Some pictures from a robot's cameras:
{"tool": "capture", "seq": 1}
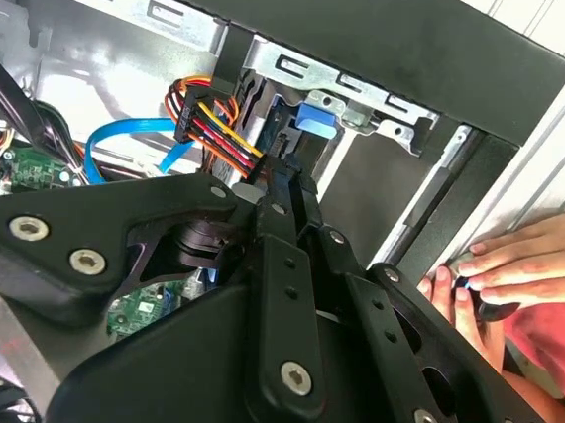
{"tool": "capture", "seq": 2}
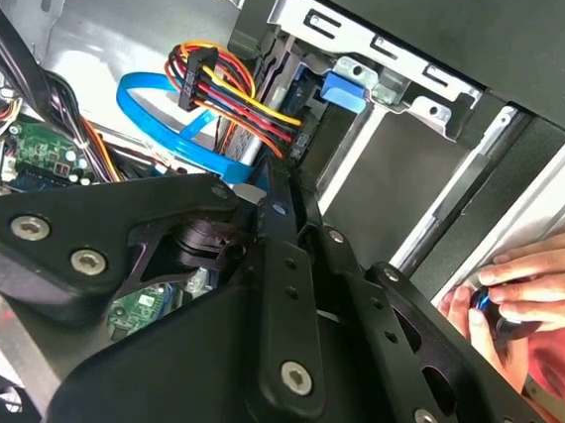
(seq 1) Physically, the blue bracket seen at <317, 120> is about 1.7 cm in length.
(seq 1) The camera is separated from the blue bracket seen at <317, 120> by 16.3 cm.
